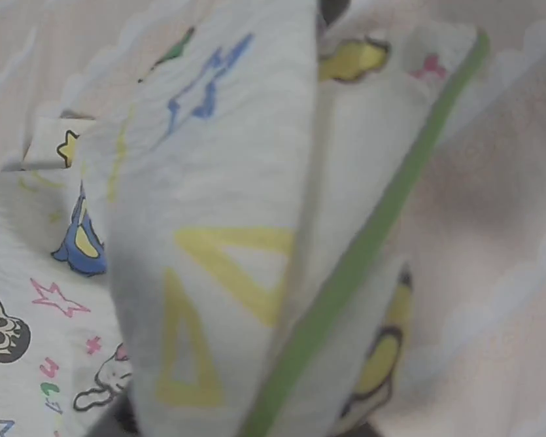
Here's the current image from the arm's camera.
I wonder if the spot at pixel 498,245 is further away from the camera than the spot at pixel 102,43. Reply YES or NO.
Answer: NO
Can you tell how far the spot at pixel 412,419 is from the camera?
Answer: Close to 151 millimetres.
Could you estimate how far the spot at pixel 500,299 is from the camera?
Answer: The spot at pixel 500,299 sits about 141 millimetres away.
